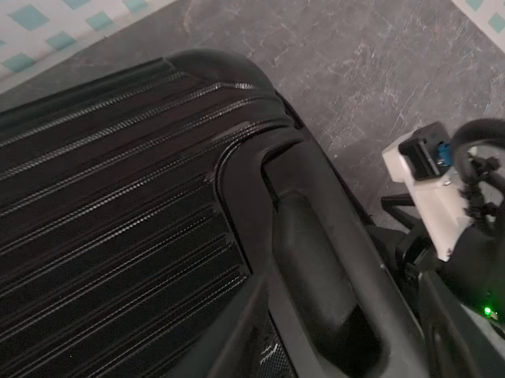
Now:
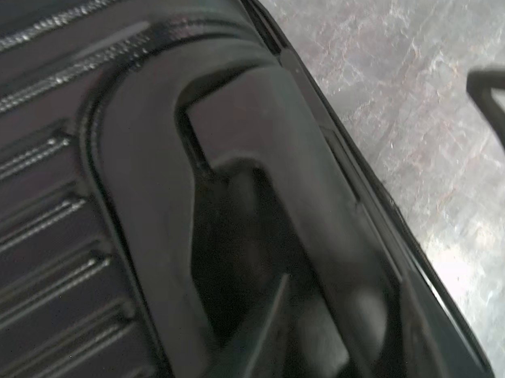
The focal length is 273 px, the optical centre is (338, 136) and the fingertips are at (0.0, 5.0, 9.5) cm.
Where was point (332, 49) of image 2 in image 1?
[343, 115]
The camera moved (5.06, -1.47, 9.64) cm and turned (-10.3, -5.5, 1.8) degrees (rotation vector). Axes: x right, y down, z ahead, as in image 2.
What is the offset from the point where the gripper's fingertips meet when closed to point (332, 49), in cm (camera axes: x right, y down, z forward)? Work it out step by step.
Same point in image 1: (343, 115)
Lens distortion: small
Corrected for the turn = (343, 115) rotated by (10.3, 5.5, -1.8) degrees = (368, 63)
Disparity in x = 368 − 332 = 36 px
Pixels from centre = 368 − 338 = 30 px
Depth = (focal length × move right − pixels from centre × move ahead) / disparity = (273 × 5.06 − 30 × 9.64) / 36 = (1381.38 − 289.2) / 36 = 1092.18 / 36 = 30.3 cm
Right of the camera ≈ -0.8 cm
Down from the camera ≈ -9.1 cm
Offset = (right, down, depth) − fingertips = (-0.8, -9.1, 30.3) − (0.0, 5.0, 9.5) = (-0.8, -14.1, 20.8) cm
Between the fingers? no
